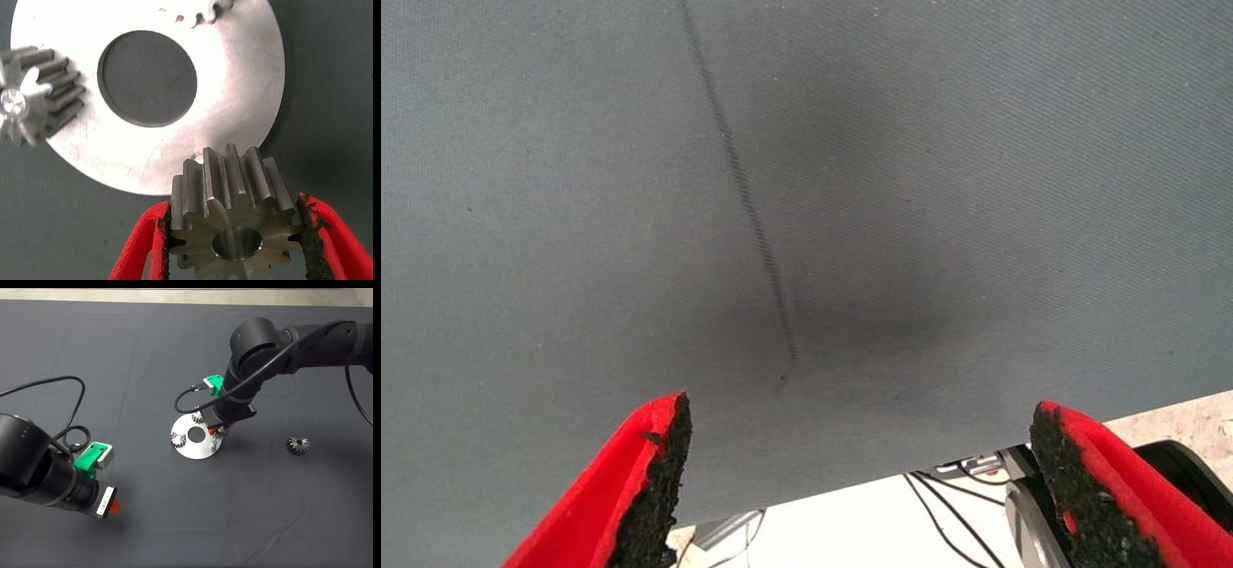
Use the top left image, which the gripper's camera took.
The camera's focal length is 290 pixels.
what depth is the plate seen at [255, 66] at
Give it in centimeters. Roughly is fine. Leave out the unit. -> 14
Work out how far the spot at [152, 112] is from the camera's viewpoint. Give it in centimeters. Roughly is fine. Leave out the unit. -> 16
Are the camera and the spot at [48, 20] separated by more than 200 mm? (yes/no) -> No.
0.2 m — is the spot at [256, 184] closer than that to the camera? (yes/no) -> Yes.
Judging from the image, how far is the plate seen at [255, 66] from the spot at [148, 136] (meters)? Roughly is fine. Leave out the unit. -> 0.07
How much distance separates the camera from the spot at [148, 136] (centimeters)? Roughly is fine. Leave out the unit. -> 16
